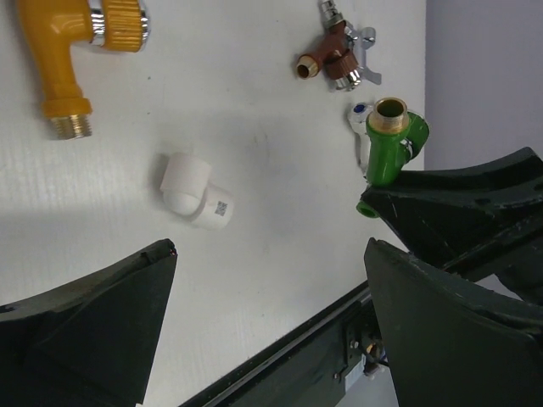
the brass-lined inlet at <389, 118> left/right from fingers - right: 7.2 cm
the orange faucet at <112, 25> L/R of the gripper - left
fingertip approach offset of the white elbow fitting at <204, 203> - 8.4 cm
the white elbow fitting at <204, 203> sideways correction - left: 5.1 cm
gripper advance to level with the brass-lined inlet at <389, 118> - 8.9 cm
